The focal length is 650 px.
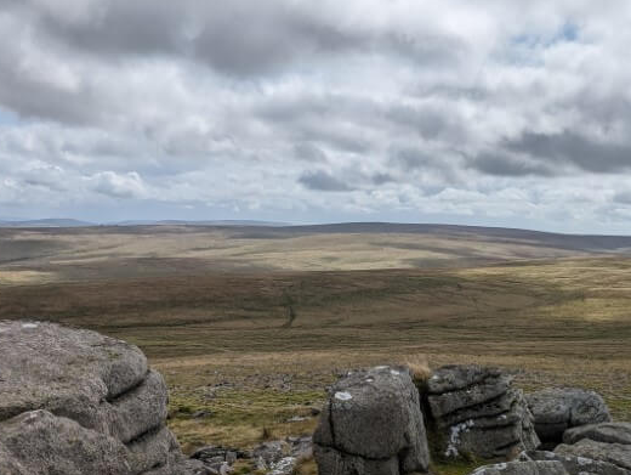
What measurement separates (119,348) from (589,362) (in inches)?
2703

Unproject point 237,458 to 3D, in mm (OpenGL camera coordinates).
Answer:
(-3778, -10826, -30810)

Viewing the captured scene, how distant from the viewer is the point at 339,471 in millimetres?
19627

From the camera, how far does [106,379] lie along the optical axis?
63.5 ft

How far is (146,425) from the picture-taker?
19694mm

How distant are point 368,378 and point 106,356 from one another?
8.44m

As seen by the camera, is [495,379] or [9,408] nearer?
[9,408]

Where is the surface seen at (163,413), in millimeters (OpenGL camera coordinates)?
(-4842, -5710, -20605)

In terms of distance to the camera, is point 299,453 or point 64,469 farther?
point 299,453

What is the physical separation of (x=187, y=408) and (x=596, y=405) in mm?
28050

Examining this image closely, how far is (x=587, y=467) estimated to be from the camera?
21313 mm

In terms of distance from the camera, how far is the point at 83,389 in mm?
17902

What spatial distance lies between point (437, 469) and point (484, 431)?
288cm

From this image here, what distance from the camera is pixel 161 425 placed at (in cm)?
2074

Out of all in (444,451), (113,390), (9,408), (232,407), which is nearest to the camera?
(9,408)

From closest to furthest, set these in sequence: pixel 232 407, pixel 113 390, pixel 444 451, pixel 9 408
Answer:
pixel 9 408 → pixel 113 390 → pixel 444 451 → pixel 232 407

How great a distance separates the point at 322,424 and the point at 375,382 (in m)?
2.29

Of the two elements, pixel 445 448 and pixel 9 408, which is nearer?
pixel 9 408

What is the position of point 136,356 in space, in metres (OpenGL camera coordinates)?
(-5.82, -4.00, -21.37)

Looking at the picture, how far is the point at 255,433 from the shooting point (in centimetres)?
3680

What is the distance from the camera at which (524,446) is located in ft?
82.7

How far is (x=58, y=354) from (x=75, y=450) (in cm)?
766

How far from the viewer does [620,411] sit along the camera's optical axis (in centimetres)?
4611
